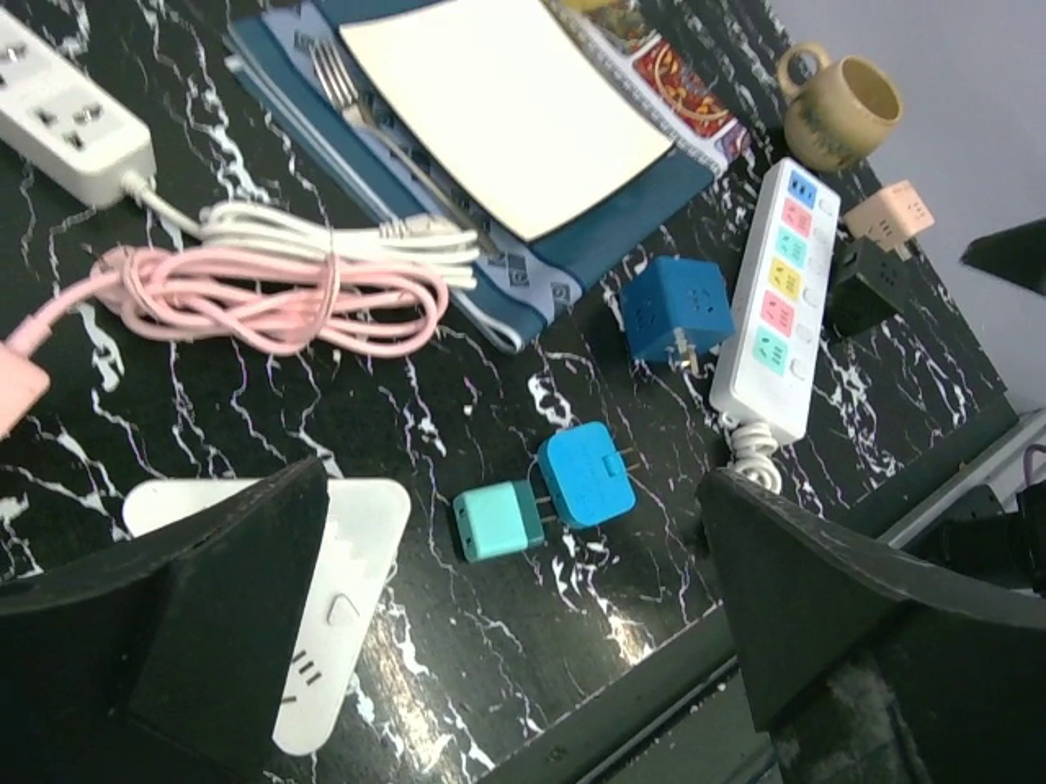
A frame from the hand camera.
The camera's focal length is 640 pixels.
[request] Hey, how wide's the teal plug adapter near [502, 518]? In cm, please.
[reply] 4.9 cm
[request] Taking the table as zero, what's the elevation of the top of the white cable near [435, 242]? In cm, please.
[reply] Its top is 4.2 cm up.
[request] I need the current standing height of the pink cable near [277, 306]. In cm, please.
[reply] It's 5.0 cm tall.
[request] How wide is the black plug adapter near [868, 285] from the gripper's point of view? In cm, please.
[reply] Something like 7.1 cm.
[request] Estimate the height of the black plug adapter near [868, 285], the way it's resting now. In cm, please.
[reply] I'd say 6.2 cm.
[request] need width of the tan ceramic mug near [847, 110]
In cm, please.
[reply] Probably around 11.4 cm.
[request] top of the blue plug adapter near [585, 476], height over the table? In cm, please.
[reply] It reaches 1.7 cm.
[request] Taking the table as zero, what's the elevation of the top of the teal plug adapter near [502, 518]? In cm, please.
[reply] Its top is 2.8 cm up.
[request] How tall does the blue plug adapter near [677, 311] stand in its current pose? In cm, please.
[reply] It's 6.0 cm tall.
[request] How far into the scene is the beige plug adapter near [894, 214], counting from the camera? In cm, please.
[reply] Estimated at 64.3 cm.
